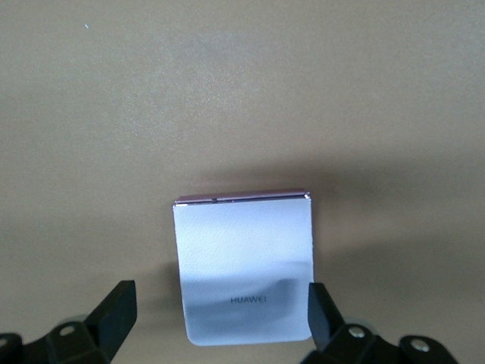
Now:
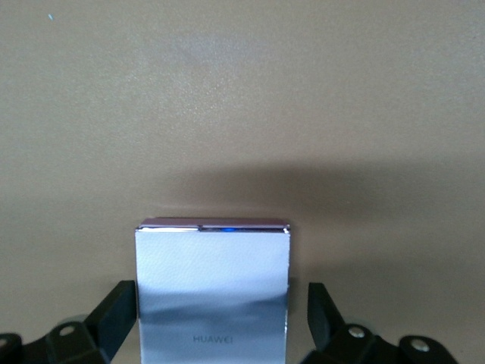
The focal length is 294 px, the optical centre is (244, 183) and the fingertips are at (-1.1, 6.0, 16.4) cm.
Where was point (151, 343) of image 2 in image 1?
[193, 314]
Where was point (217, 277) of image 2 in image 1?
[248, 243]
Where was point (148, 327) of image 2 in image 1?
[189, 299]
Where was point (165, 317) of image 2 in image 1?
[203, 289]
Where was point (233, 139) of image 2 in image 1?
[254, 120]
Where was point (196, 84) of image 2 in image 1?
[217, 73]
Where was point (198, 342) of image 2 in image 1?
[235, 303]
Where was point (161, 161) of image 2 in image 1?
[192, 145]
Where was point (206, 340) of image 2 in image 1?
[242, 300]
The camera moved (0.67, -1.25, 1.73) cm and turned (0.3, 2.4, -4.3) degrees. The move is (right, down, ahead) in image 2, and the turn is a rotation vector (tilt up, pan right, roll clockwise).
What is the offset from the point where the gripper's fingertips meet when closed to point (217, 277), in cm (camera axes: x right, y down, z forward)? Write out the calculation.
In image 1: (248, 243)
Lens distortion: small
Without the rotation = (248, 243) rotated by (-0.3, -2.4, 4.3) degrees = (231, 244)
Disparity in y = 244 - 277 = -33 px
Pixels from centre = 244 - 183 = 61 px
Depth = (focal length * move down - pixels from centre * move ahead) / disparity = (294 * (-1.25) - 61 * 1.73) / (-33) = (-367.5 - 105.53) / (-33) = -473.03 / (-33) = 14.3 cm
Right of the camera = (x - centre x) * depth / focal length = (217 - 244) * 14.3 / 294 = -1.3 cm
Down from the camera = (y - centre y) * depth / focal length = (277 - 183) * 14.3 / 294 = 4.6 cm
From the fingertips = (right, down, depth) - fingertips = (-1.3, 4.6, 14.3) - (-1.1, 6.0, 16.4) = (-0.2, -1.4, -2.1) cm
If I closed now, would that point be between the fingertips? maybe
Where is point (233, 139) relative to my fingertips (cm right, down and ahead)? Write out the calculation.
In image 1: (254, 120)
Lens distortion: small
Without the rotation = (254, 120) rotated by (-0.3, -2.4, 4.3) degrees = (246, 122)
Disparity in y = 122 - 139 = -17 px
Pixels from centre = 122 - 183 = -61 px
Depth = (focal length * move down - pixels from centre * move ahead) / disparity = (294 * (-1.25) - (-61) * 1.73) / (-17) = (-367.5 - (-105.53)) / (-17) = -261.97 / (-17) = 15.4 cm
Right of the camera = (x - centre x) * depth / focal length = (233 - 244) * 15.4 / 294 = -0.6 cm
Down from the camera = (y - centre y) * depth / focal length = (139 - 183) * 15.4 / 294 = -2.3 cm
From the fingertips = (right, down, depth) - fingertips = (-0.6, -2.3, 15.4) - (-1.1, 6.0, 16.4) = (0.5, -8.3, -1.0) cm
If I closed now, would that point be between the fingertips? no
